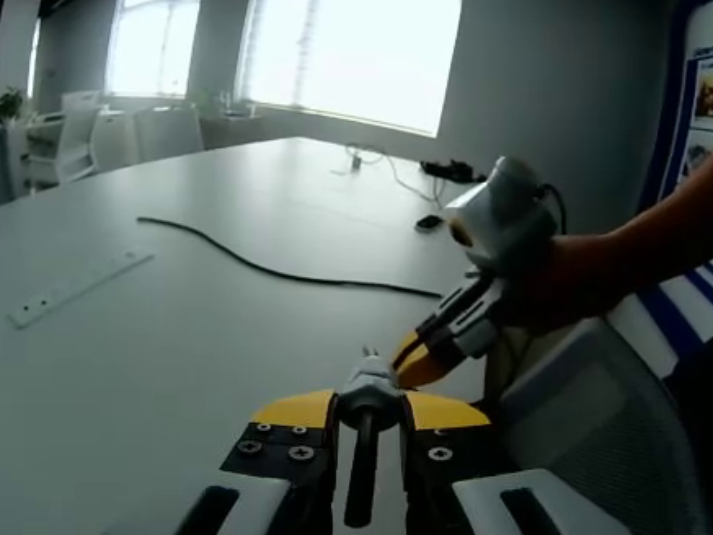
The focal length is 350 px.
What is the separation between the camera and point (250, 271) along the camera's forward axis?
1.871ft

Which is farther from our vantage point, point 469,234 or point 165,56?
point 165,56

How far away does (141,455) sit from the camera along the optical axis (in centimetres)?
23.9

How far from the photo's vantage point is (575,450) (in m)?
0.25

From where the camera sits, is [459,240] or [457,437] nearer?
[457,437]

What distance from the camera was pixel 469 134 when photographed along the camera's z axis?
205.2cm

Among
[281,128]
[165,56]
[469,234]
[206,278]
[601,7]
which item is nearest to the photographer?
[469,234]

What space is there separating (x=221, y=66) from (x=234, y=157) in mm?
2069

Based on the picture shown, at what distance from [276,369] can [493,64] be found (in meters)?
2.20

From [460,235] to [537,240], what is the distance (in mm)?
62

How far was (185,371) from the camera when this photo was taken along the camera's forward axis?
1.147 feet

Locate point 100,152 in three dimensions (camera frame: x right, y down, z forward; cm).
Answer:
(-258.4, -107.8, 261.0)

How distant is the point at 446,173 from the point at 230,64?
231.7cm

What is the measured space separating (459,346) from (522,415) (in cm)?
18.5

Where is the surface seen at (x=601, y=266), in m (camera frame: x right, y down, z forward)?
(0.195, 0.003, 0.227)

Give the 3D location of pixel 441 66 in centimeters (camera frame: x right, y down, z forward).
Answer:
(57.2, -135.9, 200.2)

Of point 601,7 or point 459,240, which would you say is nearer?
point 459,240

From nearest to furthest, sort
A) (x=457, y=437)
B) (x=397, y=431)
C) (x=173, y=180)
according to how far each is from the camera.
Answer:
1. (x=457, y=437)
2. (x=397, y=431)
3. (x=173, y=180)

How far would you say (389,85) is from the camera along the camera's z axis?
7.246 feet

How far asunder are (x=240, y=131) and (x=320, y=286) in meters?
2.46

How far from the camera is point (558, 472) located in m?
0.25

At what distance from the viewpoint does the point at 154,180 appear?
3.017 ft

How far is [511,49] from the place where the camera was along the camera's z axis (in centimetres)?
169.6
